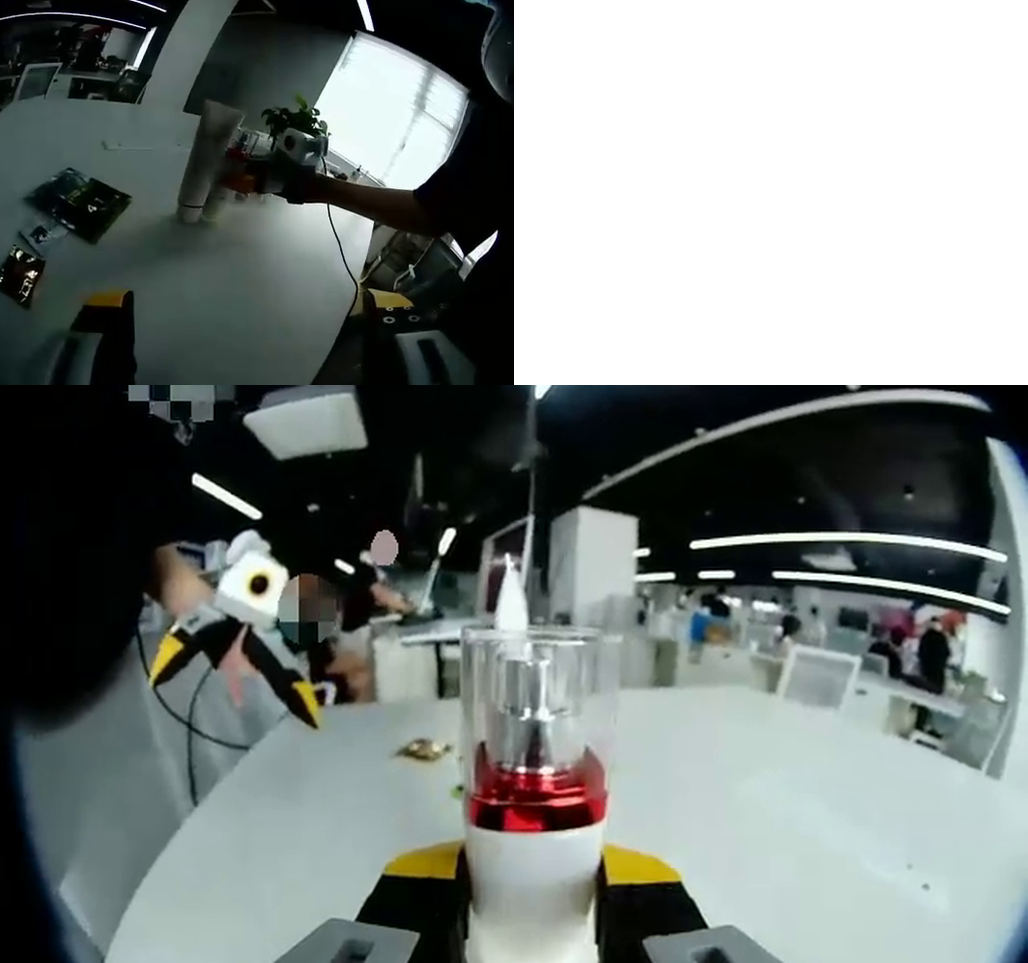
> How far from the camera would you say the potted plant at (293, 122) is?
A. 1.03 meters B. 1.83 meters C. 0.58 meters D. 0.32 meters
A. 1.03 meters
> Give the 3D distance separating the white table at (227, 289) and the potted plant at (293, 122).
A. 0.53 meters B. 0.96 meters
B. 0.96 meters
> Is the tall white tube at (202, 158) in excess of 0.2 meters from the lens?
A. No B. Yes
B. Yes
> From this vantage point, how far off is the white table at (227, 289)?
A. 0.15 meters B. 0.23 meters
B. 0.23 meters
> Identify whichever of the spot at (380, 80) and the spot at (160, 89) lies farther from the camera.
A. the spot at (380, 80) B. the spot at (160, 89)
B. the spot at (160, 89)
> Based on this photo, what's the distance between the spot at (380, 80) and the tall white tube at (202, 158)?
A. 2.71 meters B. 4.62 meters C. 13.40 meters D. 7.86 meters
A. 2.71 meters
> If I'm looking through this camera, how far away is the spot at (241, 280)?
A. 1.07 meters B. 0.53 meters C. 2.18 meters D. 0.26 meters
D. 0.26 meters
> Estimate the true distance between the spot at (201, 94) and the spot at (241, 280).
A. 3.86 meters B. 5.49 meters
A. 3.86 meters
